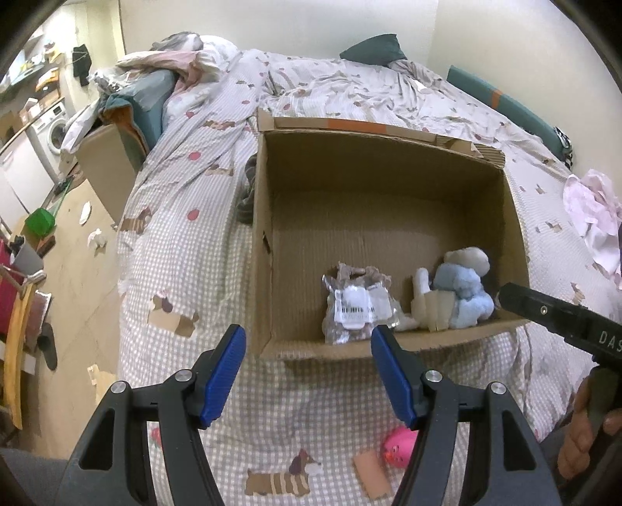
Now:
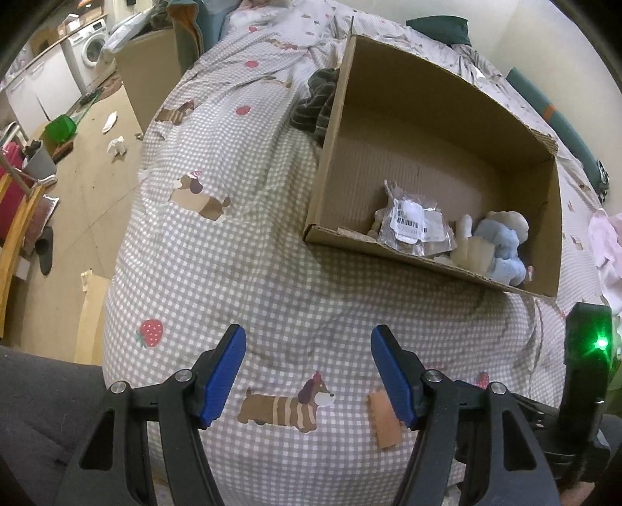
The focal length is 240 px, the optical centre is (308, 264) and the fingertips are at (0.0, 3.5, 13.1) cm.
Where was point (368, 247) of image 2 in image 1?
[317, 351]
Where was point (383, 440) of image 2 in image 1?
[373, 491]
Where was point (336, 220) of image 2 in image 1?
[293, 319]
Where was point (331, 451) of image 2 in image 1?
out of view
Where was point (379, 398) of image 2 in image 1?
[363, 458]
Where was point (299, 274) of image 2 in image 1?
[267, 375]
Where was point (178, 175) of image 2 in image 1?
[150, 295]
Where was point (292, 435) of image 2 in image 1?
[290, 500]
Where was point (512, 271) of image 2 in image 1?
[476, 310]
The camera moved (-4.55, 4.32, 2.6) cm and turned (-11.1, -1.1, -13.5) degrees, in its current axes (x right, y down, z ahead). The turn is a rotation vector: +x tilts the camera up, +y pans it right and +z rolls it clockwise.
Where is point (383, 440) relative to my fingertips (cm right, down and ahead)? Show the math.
Match in image 1: (373, 491)
Lens distortion: too large to triangulate
Estimated depth ≈ 14.6 cm
Right of the camera ≈ 6.0 cm
Down from the camera ≈ 13.9 cm
From the fingertips = (right, down, depth) - fingertips = (6.0, 13.9, 14.6) - (0.0, 3.5, 13.1) = (6.0, 10.4, 1.5) cm
Between the fingers? no
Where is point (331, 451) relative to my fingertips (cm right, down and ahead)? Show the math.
Match in image 1: out of view, so can't triangulate
Estimated depth ≈ 14.1 cm
Right of the camera ≈ 1.8 cm
Down from the camera ≈ 14.1 cm
From the fingertips = (right, down, depth) - fingertips = (1.8, 14.1, 14.1) - (0.0, 3.5, 13.1) = (1.8, 10.6, 1.0) cm
Between the fingers? no
